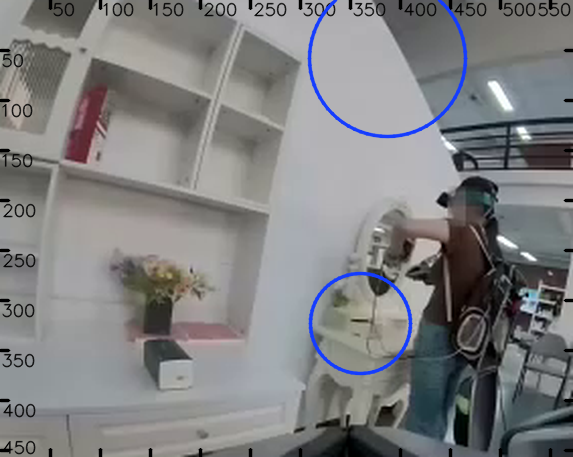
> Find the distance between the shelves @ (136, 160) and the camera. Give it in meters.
1.14
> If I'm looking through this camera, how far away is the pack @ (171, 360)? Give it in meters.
0.68
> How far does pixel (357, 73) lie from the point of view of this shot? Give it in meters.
1.73
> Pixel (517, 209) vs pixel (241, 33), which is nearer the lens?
pixel (241, 33)
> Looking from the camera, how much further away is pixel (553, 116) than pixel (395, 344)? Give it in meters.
2.20
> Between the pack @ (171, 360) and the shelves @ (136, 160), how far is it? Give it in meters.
0.78
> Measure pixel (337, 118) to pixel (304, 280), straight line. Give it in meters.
0.90
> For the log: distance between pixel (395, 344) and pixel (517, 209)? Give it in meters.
3.63
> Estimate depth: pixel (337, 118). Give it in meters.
1.66
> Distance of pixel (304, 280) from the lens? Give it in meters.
1.57
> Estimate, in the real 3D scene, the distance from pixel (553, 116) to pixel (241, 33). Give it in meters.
4.96
